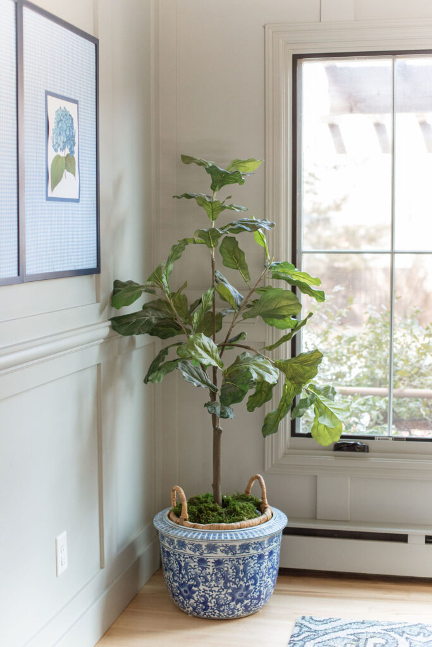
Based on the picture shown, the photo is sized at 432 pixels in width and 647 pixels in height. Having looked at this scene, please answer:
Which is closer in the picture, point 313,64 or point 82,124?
point 82,124

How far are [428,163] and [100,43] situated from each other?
1.34 m

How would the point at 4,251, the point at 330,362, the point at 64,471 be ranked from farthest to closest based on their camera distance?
the point at 330,362
the point at 64,471
the point at 4,251

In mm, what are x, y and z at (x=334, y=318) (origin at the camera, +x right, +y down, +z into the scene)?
(491, -20, 2811)

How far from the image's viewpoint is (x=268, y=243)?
2.77 meters

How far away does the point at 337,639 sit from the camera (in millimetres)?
2254

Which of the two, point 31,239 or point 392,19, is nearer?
point 31,239

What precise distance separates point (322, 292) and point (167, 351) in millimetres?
589

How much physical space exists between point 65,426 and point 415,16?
2.02 meters

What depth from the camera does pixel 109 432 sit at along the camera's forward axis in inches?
92.8

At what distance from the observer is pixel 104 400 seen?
7.54 ft

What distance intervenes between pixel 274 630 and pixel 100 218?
60.0 inches

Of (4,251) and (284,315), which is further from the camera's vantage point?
(284,315)

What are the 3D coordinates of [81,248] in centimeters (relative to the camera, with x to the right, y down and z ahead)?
(-41, -23, 209)

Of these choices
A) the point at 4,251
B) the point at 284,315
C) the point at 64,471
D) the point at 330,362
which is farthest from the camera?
the point at 330,362

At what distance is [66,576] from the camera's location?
202 cm

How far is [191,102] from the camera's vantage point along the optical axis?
2.79m

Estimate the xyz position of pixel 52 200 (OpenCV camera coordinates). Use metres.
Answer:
(-0.45, -0.34, 1.88)

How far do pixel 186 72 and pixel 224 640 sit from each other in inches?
84.8

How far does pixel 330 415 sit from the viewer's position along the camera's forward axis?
2.39m

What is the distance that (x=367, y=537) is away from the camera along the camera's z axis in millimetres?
2789

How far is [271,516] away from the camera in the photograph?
2.49 metres

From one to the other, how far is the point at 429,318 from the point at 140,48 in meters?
1.56
